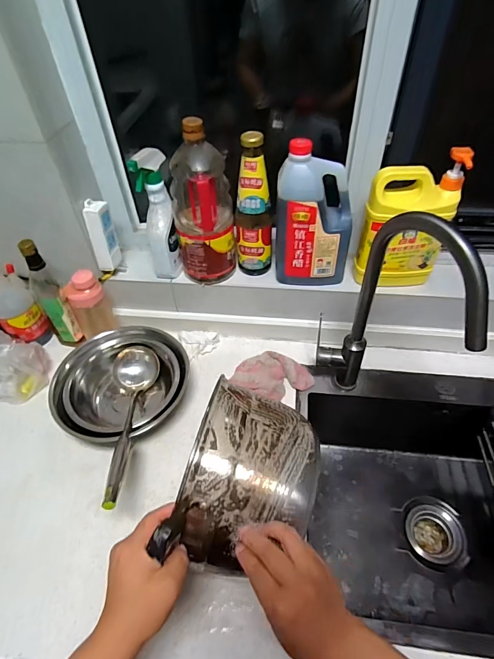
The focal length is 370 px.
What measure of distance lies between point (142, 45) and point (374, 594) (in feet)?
7.917

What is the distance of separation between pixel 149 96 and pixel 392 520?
2235 millimetres

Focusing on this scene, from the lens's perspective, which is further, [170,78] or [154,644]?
[170,78]

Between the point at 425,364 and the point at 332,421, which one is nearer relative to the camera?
the point at 425,364

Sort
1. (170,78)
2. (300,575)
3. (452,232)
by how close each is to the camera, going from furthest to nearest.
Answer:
1. (170,78)
2. (452,232)
3. (300,575)

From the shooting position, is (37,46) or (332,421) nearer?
(37,46)

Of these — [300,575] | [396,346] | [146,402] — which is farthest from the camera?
[396,346]

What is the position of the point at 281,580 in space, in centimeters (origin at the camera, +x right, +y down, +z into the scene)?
(3.1, 22.7, 33.8)

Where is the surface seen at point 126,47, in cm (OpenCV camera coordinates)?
(-60.4, -140.8, 186.9)

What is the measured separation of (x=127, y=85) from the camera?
6.364 ft

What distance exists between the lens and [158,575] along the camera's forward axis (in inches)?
13.29

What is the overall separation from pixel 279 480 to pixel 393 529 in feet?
1.665

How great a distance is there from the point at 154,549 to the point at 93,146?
0.678 meters

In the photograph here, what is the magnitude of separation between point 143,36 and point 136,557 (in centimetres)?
232.5

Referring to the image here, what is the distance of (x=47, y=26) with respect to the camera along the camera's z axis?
0.571 m

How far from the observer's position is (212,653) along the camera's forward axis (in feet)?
1.602

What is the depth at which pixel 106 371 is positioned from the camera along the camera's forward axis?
0.741 m

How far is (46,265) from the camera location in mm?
752

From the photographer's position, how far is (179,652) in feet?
1.607

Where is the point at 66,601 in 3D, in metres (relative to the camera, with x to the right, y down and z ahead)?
(-0.251, 0.376, 0.519)

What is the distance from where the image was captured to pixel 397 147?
699 millimetres

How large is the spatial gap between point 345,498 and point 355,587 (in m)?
0.161

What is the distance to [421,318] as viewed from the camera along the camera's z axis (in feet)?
2.731
